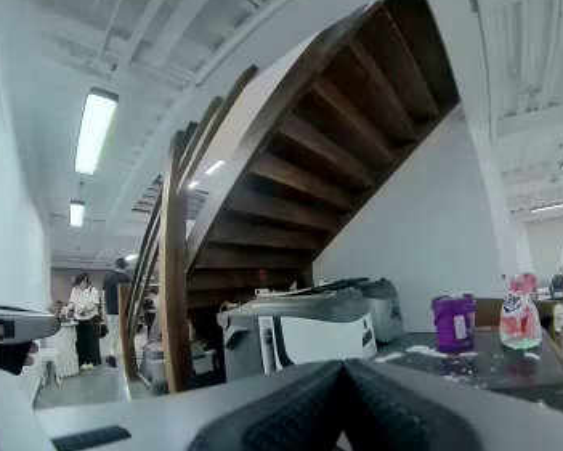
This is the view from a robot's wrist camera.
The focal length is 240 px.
Question: Determine whether the spot at pixel (x=483, y=212) or the spot at pixel (x=275, y=283) is closer to the camera.
Answer: The spot at pixel (x=483, y=212).

Question: From where this photo was taken, how far away is the spot at pixel (x=297, y=122)? A rough figure will do.
Answer: 4 ft.

Question: For my depth test, please say which of the spot at pixel (x=303, y=61) and the spot at pixel (x=416, y=84) is the farther object.
Answer: The spot at pixel (x=416, y=84).

Question: Is the spot at pixel (x=246, y=241) nearer than 3 ft to the camera or not? True or false?
Answer: False.

Question: Give the depth of the spot at pixel (x=236, y=231) relative to the camera. A rough figure will do.
Answer: 6 ft.

Question: Between the spot at pixel (x=303, y=61) and the spot at pixel (x=236, y=231), what's the distance? A rough figure will do.
Answer: 4 ft.

